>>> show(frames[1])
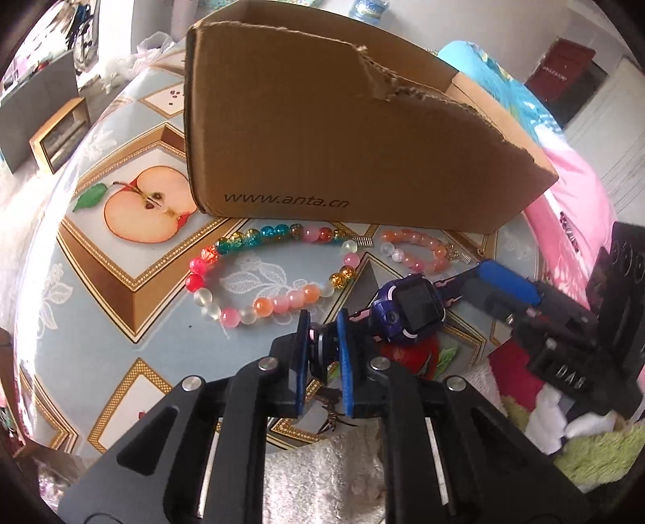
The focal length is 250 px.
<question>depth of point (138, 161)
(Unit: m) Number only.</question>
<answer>0.140</answer>
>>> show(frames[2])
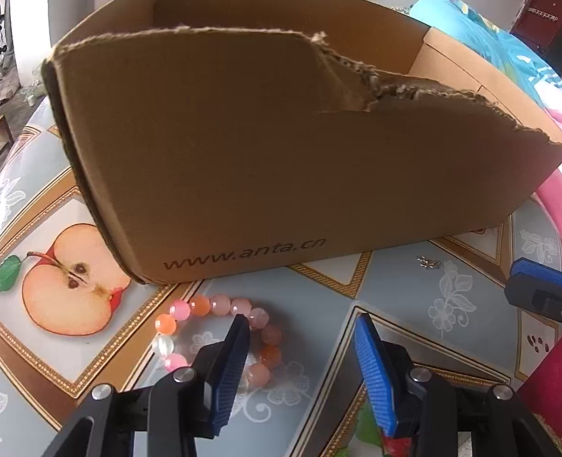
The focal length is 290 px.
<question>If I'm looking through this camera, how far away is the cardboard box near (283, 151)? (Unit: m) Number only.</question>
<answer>0.082</answer>
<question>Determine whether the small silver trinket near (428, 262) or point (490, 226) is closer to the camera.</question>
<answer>small silver trinket near (428, 262)</answer>
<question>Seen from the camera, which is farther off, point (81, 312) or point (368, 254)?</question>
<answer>point (368, 254)</answer>
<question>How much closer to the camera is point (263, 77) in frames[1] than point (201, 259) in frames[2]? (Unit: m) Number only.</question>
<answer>0.049</answer>
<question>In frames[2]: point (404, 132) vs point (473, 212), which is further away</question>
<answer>point (473, 212)</answer>
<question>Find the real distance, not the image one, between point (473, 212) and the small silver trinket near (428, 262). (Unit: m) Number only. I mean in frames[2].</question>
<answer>0.050</answer>
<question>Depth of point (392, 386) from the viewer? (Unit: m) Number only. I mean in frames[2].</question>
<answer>0.069</answer>
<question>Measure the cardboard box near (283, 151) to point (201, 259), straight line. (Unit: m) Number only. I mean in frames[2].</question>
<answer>0.063</answer>
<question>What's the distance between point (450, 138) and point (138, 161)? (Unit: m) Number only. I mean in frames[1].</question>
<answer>0.213</answer>
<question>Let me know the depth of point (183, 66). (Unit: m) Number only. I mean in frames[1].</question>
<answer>0.221</answer>
